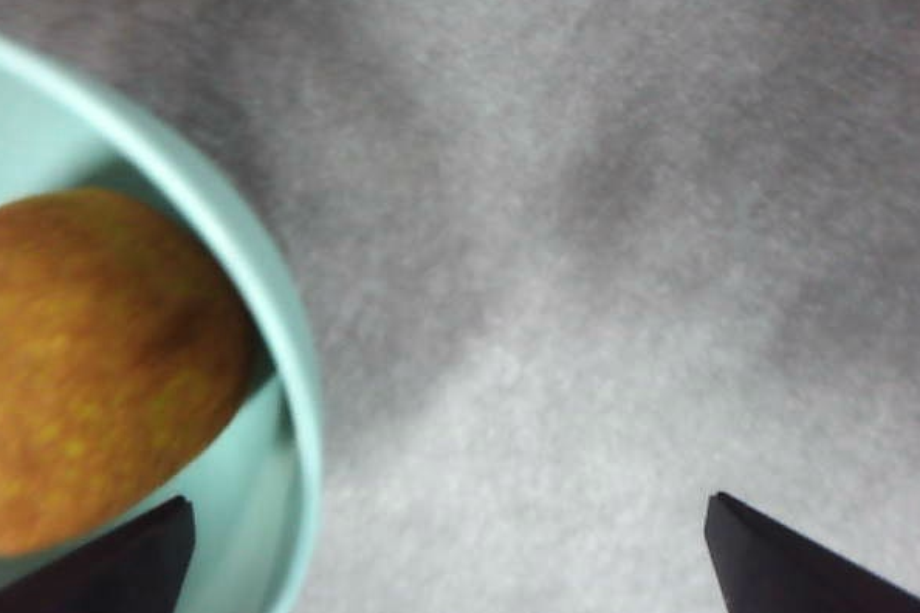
(1) Looking through the wrist camera, do I go up or down to face the brownish-orange fruit at column 73, row 369 head-on?
Solution: up
(2) Looking through the wrist camera, do I go up or down to face the mint-green bowl at column 301, row 415 head-on?
Solution: up
(3) how much to nudge the hand left or right for the mint-green bowl at column 301, row 415
Solution: 2.1 cm left
(4) lateral delta fingertips to the brownish-orange fruit at column 73, row 369
Solution: 5.8 cm left
